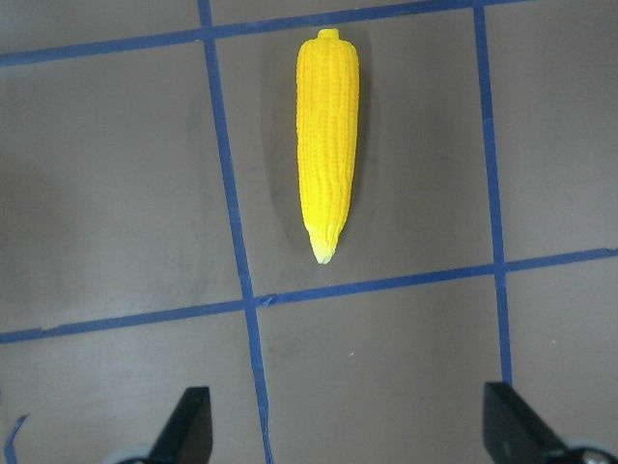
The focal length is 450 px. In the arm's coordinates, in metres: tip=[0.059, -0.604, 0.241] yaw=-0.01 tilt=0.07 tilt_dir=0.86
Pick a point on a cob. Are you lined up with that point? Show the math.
Cob: pixel (326, 67)
Spot straight below the gripper: (312, 278)
Offset right in the picture ≈ 0.012 m
Offset up in the picture ≈ 0.175 m
Picture right, in the arm's axes = (cos(yaw), sin(yaw)) = (cos(-0.01), sin(-0.01)) = (1.000, -0.010)
Picture up, in the arm's axes = (-sin(yaw), cos(yaw)) = (0.010, 1.000)
Move = offset right × picture right + offset up × picture up = 0.012 × (1.000, -0.010) + 0.175 × (0.010, 1.000) = (0.014, 0.175) m
Goal = tip + move = (0.059, -0.604) + (0.014, 0.175) = (0.073, -0.429) m
Distance to move = √(0.014² + 0.175²) = 0.176 m
Lined up (within 0.02 m)? 0.176 ≥ 0.02, so no
